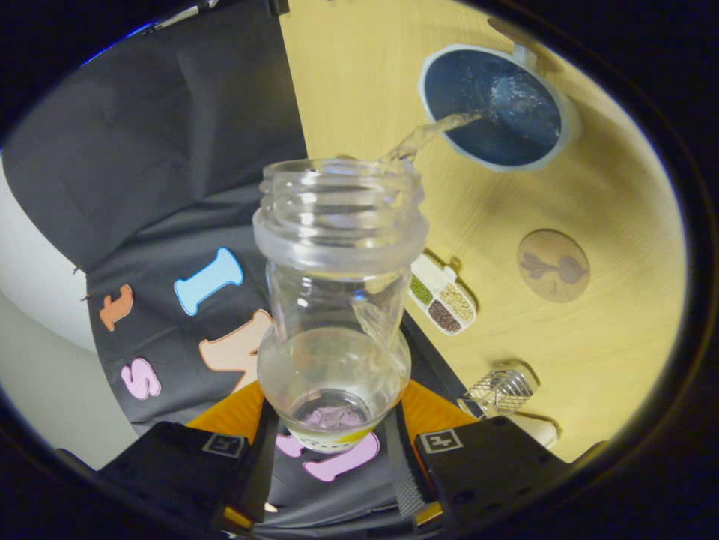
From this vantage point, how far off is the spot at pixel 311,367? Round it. Approx. 8 centimetres
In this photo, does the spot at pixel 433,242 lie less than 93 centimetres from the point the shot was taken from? Yes
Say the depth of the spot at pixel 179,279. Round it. Approx. 75 centimetres
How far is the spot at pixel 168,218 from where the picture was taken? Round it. Approx. 81 centimetres
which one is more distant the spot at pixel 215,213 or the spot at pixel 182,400 The spot at pixel 215,213
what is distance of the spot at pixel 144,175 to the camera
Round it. Approx. 62 centimetres
